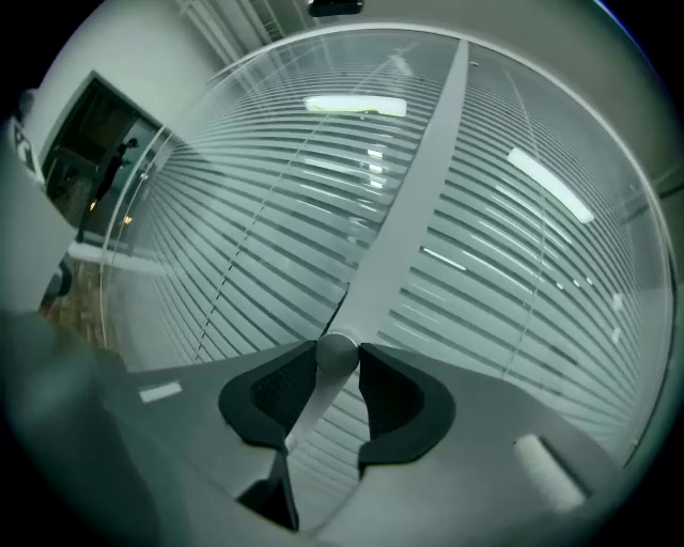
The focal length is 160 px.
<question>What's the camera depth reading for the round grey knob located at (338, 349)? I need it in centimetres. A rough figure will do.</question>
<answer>10 cm</answer>
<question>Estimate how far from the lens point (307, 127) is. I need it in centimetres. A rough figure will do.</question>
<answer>21 cm</answer>
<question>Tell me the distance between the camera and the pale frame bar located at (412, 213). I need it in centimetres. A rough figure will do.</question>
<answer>12 cm</answer>
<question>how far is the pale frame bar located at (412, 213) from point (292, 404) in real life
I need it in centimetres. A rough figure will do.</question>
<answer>15 cm</answer>
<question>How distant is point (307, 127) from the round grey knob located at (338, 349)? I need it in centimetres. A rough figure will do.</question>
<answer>31 cm</answer>
